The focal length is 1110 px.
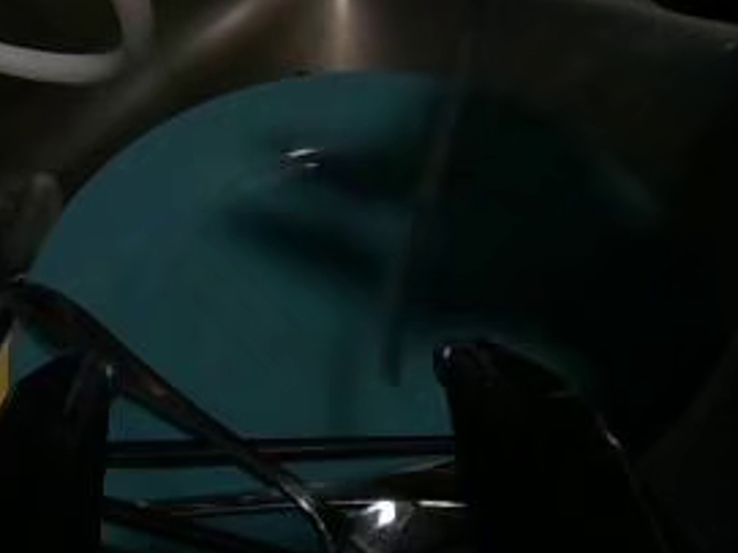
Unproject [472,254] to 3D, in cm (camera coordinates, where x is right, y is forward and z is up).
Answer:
(3.4, 38.5, 0.8)

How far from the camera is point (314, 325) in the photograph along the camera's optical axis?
1.187ft

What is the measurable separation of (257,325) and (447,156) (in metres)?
0.098

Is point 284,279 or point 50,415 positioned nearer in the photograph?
point 50,415

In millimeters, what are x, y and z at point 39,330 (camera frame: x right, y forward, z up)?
(-107, 344, -18)

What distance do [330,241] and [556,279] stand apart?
0.077 meters

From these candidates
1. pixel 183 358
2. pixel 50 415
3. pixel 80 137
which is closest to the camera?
pixel 50 415

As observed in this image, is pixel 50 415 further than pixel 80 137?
No

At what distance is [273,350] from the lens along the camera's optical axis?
35.4 cm

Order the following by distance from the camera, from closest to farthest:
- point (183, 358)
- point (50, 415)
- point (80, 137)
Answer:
point (50, 415) < point (183, 358) < point (80, 137)

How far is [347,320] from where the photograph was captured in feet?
1.195

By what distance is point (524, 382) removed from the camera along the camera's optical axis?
0.101 meters

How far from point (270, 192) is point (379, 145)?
0.044 m

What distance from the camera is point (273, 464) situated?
30.4 cm

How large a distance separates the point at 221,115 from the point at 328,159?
43 millimetres

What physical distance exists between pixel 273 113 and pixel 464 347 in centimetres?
31.0

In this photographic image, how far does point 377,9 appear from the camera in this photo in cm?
56.9

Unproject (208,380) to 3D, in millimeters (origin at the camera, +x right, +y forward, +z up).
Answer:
(-51, 344, -33)

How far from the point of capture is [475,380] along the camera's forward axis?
0.104 m

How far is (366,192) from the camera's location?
39.9cm

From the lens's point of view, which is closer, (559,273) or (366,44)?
(559,273)

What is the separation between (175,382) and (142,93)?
0.203m

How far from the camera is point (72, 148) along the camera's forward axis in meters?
0.471
